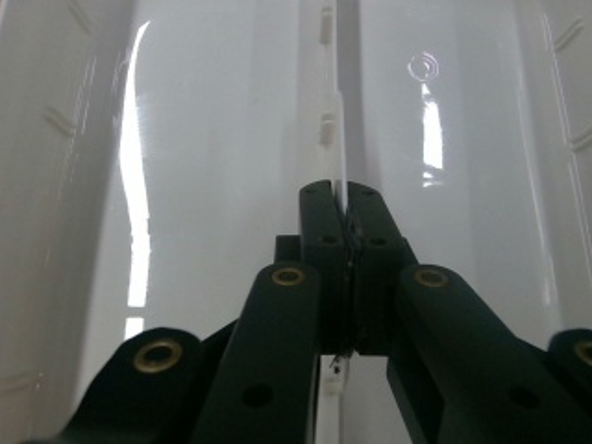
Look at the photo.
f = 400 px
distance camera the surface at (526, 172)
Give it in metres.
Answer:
around 0.206 m
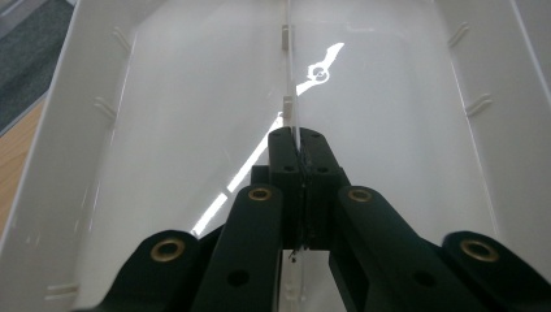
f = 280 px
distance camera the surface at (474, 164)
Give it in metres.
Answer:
around 0.163 m
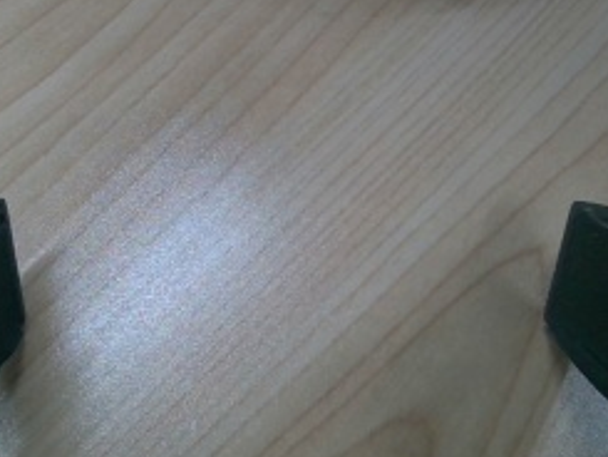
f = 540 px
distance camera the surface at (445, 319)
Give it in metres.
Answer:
around 0.101 m
